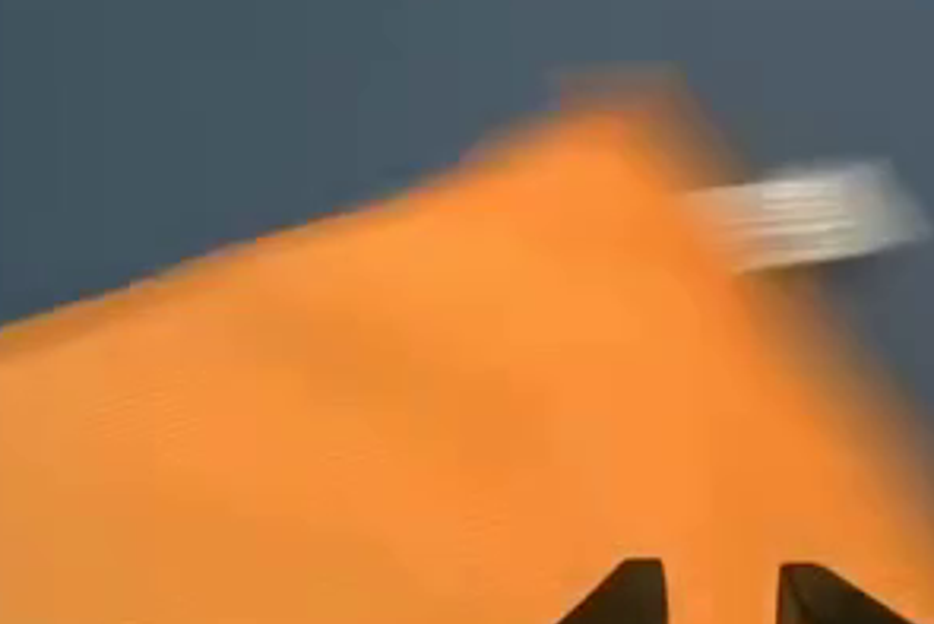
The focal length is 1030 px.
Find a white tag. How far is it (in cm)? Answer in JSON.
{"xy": [824, 210], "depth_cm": 22.5}
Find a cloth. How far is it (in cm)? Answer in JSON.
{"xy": [128, 559], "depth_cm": 18.2}
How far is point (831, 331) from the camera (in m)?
0.211
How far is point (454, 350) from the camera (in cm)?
20.3
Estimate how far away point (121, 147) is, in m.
0.231
